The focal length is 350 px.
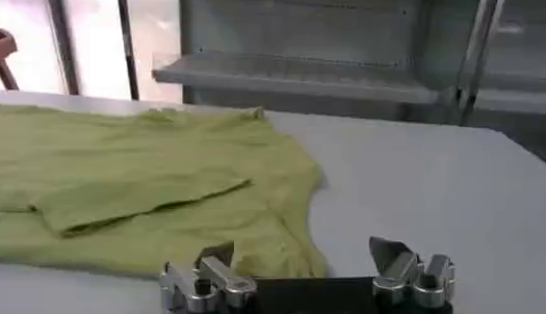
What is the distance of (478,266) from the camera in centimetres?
24.3

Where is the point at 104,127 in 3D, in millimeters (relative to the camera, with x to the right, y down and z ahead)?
(-222, -39, 473)

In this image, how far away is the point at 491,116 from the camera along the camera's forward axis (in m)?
1.36

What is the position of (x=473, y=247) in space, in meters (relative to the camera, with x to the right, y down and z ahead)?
(0.163, 0.074, 0.264)

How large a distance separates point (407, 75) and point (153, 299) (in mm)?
1292

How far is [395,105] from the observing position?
1414mm

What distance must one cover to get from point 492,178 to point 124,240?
0.39m

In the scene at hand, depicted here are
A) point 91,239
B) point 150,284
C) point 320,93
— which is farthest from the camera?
point 320,93

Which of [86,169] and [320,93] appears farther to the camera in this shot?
[320,93]

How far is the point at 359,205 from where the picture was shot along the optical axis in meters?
0.32

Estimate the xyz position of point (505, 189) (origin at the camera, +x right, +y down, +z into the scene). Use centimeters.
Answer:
(25.7, 3.6, 35.9)

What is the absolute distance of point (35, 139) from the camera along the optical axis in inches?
16.77

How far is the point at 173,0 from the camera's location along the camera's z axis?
160.6 cm

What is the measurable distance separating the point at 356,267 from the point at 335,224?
0.06m

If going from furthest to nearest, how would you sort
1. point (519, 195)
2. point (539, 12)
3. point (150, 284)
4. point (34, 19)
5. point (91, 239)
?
1. point (34, 19)
2. point (539, 12)
3. point (519, 195)
4. point (91, 239)
5. point (150, 284)

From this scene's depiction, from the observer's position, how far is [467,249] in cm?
26.3

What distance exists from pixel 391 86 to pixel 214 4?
0.77 meters

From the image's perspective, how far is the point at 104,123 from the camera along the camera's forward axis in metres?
0.48

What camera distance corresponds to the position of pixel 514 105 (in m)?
1.05

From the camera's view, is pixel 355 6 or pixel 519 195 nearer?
pixel 519 195

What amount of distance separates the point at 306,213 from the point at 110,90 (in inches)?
71.52

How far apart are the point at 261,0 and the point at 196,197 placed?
4.029 feet

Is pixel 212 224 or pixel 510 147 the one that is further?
pixel 510 147
